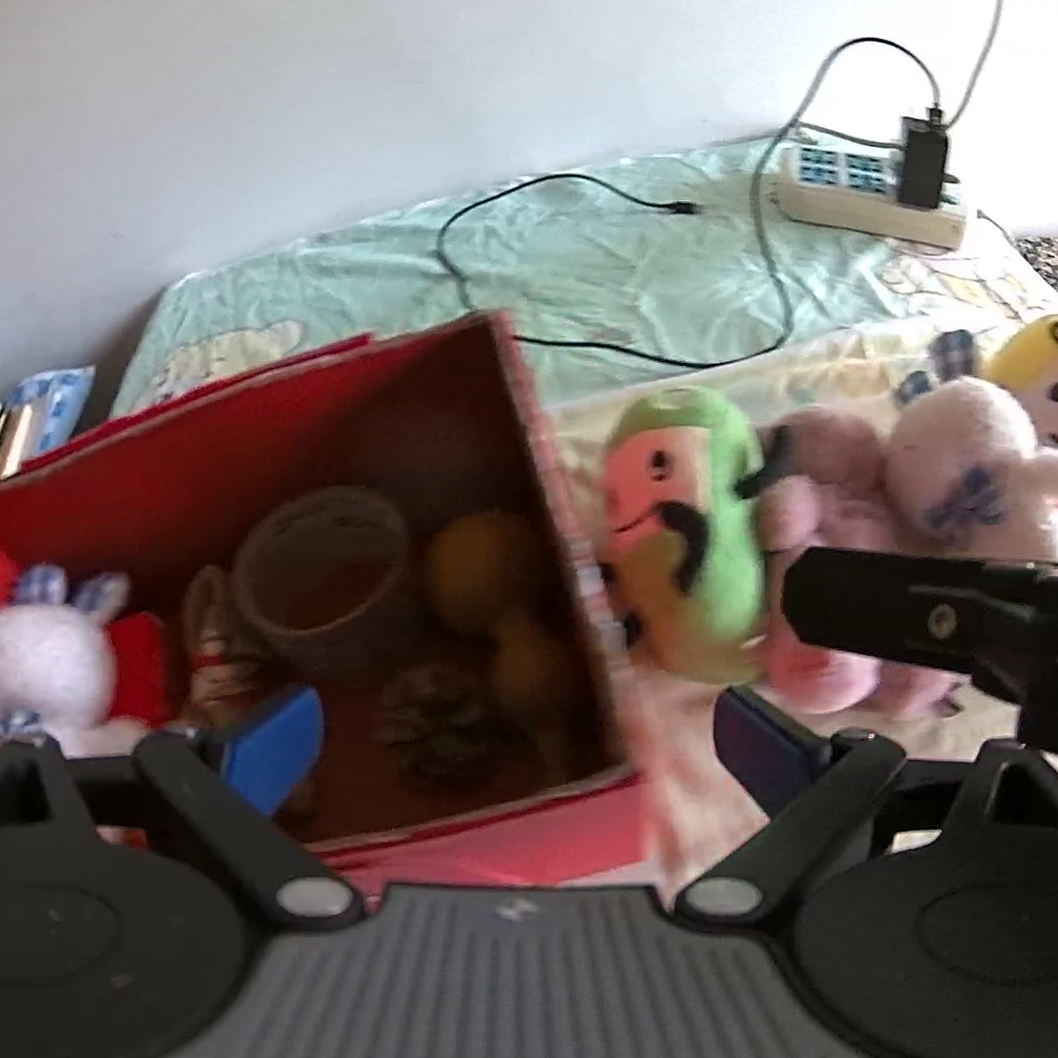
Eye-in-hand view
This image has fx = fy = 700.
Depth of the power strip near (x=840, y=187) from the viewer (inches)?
18.0 inches.
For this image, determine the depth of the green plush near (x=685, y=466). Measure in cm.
27.3 centimetres.
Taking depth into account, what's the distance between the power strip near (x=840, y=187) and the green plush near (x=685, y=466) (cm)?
35.4 centimetres.
